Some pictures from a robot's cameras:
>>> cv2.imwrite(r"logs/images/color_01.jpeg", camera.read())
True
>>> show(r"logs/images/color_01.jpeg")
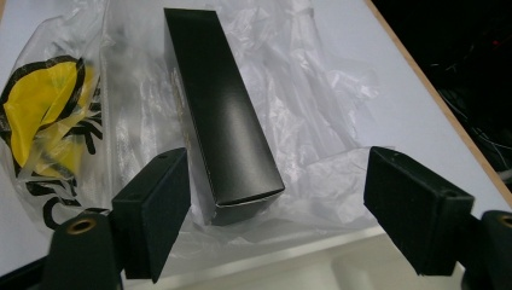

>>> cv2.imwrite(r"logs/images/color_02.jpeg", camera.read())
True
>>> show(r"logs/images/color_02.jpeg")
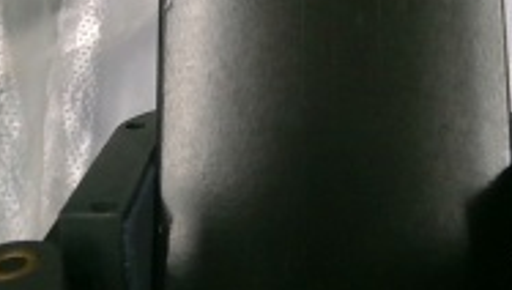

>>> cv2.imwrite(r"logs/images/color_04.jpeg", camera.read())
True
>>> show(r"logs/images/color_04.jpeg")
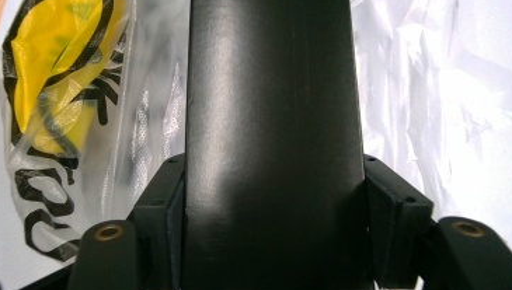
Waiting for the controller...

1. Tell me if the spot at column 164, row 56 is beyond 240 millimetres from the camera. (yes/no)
no
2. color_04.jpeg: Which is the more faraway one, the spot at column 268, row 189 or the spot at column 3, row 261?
the spot at column 3, row 261
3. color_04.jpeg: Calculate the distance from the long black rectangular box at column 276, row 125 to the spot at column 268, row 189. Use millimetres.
18 millimetres
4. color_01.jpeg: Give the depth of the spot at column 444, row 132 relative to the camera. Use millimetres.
351 millimetres
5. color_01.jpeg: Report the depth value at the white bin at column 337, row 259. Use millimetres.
213 millimetres
